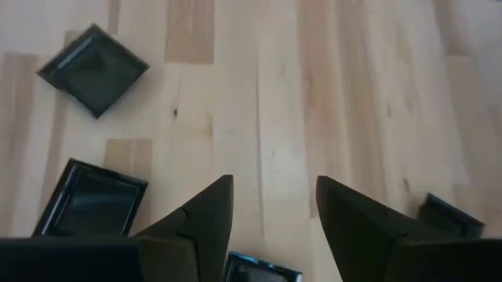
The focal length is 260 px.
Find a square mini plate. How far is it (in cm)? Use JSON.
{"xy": [95, 70], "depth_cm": 21.8}
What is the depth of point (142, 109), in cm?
22.9
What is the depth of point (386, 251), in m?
0.06
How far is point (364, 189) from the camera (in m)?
0.24
